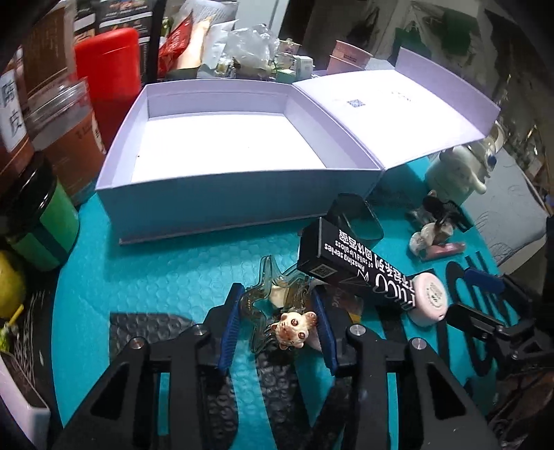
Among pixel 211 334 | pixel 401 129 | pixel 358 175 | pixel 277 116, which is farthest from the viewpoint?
pixel 277 116

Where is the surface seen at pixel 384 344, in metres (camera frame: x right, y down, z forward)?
(0.045, 0.046, 0.071)

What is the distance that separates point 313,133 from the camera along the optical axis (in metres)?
0.253

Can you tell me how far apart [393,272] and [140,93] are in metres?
0.315

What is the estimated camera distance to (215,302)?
0.130m

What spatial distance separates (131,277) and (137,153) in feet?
0.473

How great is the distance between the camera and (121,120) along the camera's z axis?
0.563 ft

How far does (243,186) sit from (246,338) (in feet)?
0.316

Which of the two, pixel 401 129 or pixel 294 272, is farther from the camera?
pixel 401 129

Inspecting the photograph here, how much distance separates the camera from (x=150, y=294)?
12.0 cm

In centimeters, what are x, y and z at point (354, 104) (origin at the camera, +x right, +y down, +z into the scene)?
(9.9, -16.4, 21.8)

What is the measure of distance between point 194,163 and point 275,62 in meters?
0.418

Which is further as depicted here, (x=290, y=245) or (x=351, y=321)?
(x=290, y=245)

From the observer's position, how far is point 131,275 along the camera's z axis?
12.3 cm

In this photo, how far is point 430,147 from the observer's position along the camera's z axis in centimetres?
16.8

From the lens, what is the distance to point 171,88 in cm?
21.6

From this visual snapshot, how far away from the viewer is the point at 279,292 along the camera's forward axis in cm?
11.3

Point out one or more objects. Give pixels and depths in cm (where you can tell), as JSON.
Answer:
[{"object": "pink round compact", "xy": [429, 299], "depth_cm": 14.2}, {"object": "green jar", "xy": [45, 222]}, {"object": "small bear charm", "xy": [293, 329], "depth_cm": 9.7}, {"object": "black lip-gloss carton", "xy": [357, 263], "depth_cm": 11.1}, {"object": "open lavender box", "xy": [235, 194], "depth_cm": 13.6}, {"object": "red canister", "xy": [107, 66]}]
